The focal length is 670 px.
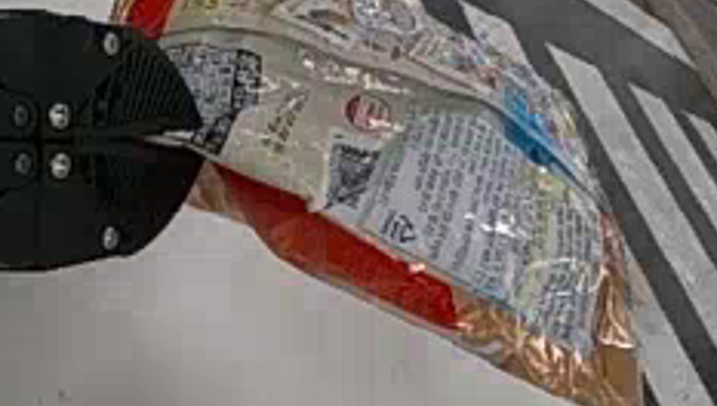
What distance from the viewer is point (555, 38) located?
3.545 meters

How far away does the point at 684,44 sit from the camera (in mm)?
6151

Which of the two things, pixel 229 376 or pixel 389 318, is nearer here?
pixel 229 376

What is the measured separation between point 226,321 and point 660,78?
5100 mm

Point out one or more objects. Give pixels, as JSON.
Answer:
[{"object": "bag", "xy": [416, 176]}]

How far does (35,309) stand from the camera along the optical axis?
28.1 cm

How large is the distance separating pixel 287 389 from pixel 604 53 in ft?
13.757

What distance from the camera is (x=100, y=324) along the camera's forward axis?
29.4 cm

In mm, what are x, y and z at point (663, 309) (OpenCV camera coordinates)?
(1174, 407, 2547)

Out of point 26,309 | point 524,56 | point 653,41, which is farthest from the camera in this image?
point 653,41

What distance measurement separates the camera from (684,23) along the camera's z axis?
620.8cm

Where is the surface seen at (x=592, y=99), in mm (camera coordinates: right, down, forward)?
(1231, -542, 3408)

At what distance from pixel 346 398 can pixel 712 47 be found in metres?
7.350

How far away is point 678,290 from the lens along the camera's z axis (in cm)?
275.9

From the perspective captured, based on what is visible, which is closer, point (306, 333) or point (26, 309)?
point (26, 309)

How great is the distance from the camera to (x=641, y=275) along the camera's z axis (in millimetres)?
2585

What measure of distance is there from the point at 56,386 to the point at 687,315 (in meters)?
2.832

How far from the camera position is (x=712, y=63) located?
599.2 centimetres
